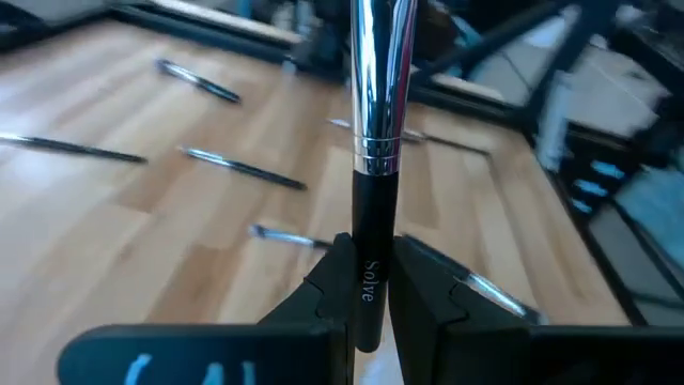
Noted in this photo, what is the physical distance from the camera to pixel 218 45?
581mm

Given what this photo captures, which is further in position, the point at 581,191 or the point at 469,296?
the point at 581,191

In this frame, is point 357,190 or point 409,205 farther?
point 409,205

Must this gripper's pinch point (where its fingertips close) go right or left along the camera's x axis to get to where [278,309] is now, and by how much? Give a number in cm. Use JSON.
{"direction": "left", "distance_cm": 2.2}

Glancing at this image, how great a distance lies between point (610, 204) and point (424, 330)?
2.524ft

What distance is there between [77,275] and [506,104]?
66.4 centimetres

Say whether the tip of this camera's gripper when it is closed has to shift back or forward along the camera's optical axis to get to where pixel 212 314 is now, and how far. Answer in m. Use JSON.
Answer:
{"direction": "forward", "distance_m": 0.133}

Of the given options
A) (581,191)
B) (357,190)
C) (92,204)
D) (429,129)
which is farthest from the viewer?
(581,191)

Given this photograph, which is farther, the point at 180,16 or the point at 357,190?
the point at 180,16

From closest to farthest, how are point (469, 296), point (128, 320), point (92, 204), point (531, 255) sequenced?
point (469, 296) < point (128, 320) < point (92, 204) < point (531, 255)

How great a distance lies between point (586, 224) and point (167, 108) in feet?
1.782

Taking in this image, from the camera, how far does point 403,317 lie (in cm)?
8.4

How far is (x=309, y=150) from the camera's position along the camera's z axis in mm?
417

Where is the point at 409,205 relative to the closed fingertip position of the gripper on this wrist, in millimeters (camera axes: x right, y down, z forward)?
(62, -9, 273)

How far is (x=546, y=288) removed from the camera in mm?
336

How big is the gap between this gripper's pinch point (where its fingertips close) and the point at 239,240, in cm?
21.1

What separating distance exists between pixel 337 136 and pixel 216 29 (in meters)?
0.339

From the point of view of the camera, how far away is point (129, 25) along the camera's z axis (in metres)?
0.573

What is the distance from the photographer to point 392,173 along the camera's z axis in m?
0.086

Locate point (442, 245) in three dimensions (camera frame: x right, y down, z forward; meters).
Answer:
(0.099, 0.049, 0.348)

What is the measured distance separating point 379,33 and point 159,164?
333mm

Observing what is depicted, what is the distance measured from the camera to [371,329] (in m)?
0.105

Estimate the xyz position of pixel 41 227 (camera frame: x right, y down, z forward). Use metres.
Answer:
(-0.232, 0.024, 0.261)

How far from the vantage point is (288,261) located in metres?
0.290

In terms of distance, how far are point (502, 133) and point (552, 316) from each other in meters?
0.362

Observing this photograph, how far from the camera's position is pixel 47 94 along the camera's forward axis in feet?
1.259

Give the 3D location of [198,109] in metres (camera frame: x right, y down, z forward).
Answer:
(-0.183, -0.108, 0.431)
